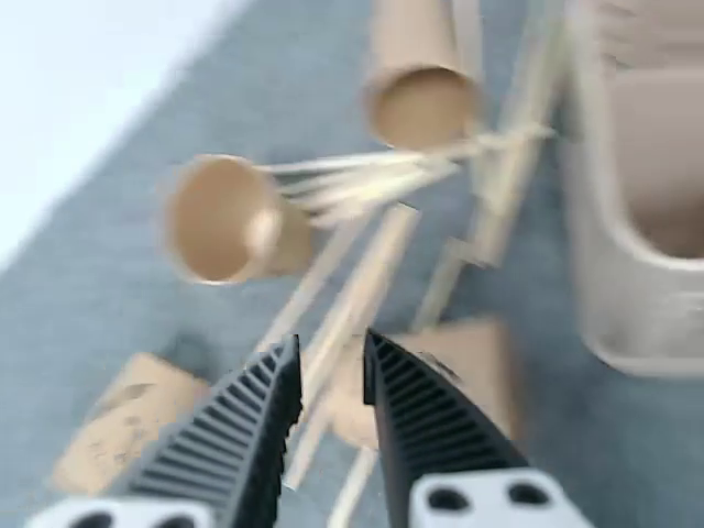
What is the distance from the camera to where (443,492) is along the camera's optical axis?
0.245ft

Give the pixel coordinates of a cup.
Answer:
[424,110]

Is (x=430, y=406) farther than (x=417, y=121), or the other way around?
(x=417, y=121)

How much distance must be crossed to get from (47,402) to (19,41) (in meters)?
0.315

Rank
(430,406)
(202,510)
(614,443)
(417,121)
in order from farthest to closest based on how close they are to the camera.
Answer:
(417,121) > (614,443) > (430,406) > (202,510)

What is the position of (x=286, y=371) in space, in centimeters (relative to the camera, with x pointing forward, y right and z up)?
(11.4, -1.3, -2.6)

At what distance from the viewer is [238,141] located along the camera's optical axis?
1.349 ft

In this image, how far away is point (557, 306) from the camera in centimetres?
28.6

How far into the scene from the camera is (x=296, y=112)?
15.80 inches

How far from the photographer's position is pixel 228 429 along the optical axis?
92 mm

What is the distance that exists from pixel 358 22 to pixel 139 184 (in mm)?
229

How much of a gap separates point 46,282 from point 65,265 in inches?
0.85

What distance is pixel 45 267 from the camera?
0.429m

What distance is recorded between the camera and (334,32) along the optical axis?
418mm

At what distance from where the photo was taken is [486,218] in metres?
0.321

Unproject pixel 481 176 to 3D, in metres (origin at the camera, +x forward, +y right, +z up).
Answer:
(0.332, 0.092, 0.054)

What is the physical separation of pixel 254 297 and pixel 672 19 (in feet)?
1.077

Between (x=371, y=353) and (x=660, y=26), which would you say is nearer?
(x=371, y=353)
